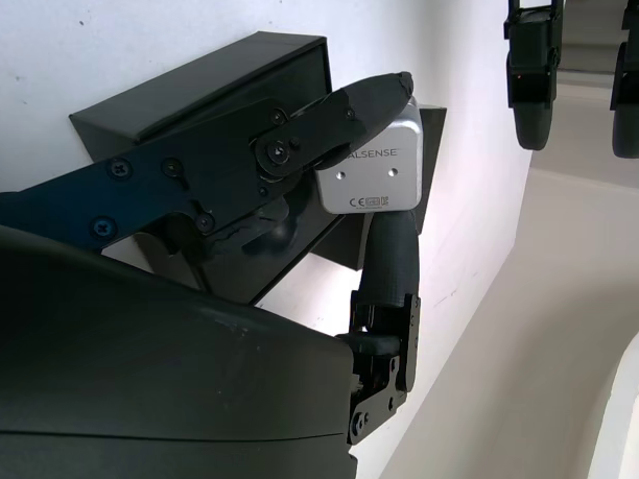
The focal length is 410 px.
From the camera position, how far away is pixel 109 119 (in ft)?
0.395

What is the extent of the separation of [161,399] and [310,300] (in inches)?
8.95

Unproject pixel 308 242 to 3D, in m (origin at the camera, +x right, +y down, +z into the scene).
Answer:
(-0.005, 0.001, 0.184)

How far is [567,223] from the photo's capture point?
43.85 inches

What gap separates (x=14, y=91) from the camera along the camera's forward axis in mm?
115

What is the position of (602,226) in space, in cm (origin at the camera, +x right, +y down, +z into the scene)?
(76.8, -3.4, 109.3)

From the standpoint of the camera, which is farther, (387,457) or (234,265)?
(387,457)

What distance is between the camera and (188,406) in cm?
6.1

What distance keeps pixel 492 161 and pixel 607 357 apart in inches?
27.49

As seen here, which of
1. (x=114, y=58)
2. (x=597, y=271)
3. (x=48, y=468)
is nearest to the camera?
(x=48, y=468)

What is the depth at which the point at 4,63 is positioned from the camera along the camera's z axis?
0.367 feet

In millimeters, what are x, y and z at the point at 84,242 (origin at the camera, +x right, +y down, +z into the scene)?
(-40, 1, 70)

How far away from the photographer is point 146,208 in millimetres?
76

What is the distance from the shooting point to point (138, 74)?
141mm

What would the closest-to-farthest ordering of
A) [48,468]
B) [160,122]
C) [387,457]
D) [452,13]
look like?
[48,468] → [160,122] → [452,13] → [387,457]

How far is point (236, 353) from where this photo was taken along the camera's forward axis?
0.067 m

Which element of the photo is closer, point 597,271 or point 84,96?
point 84,96

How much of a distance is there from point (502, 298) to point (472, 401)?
249 millimetres

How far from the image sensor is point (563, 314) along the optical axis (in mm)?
1011

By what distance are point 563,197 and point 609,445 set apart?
2.203ft

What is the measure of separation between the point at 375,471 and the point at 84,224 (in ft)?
2.019

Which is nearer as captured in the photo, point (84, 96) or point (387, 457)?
point (84, 96)

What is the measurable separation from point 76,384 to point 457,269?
57.7 centimetres
